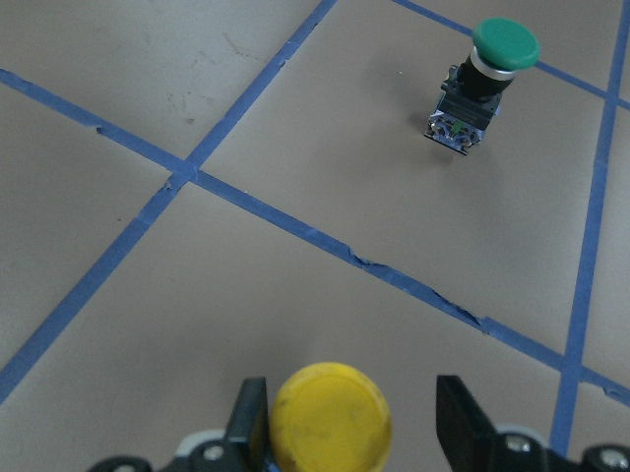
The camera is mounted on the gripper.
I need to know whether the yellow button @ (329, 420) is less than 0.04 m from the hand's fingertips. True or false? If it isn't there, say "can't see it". true
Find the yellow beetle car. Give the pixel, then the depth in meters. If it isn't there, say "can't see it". can't see it
